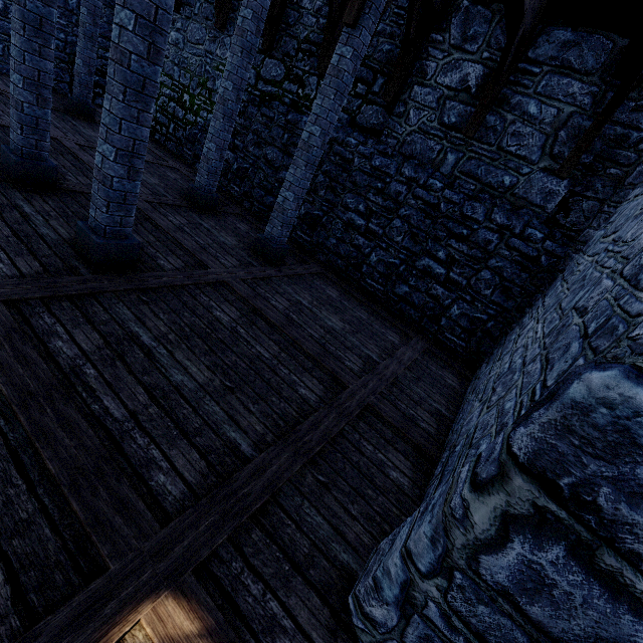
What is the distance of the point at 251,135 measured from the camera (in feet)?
30.7

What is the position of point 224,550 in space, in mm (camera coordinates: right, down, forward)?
(-653, 1540, 2166)

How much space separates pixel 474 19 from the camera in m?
6.27

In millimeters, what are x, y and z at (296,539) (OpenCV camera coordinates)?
(-186, 1645, 2432)

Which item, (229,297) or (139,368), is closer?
(139,368)

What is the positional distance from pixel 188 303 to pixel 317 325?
6.89 ft

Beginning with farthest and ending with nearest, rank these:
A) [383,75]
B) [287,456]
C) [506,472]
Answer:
[383,75]
[287,456]
[506,472]

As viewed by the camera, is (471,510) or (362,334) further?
(362,334)

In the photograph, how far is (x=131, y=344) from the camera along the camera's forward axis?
329 centimetres

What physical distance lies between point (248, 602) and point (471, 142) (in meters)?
8.01

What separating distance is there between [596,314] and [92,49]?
13.5m

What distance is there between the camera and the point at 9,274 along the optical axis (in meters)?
3.34

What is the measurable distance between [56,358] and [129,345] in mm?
593

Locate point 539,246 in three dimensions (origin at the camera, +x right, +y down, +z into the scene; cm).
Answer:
(414, -143, 612)

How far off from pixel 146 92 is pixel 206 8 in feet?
31.5

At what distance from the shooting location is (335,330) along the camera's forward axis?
5598mm

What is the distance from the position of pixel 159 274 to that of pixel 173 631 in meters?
3.92

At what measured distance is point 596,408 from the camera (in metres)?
1.14

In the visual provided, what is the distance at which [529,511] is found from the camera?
128 cm

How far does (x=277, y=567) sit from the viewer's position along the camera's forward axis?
7.29 ft

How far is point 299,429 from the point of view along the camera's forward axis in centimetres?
330

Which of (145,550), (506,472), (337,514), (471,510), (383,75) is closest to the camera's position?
(506,472)
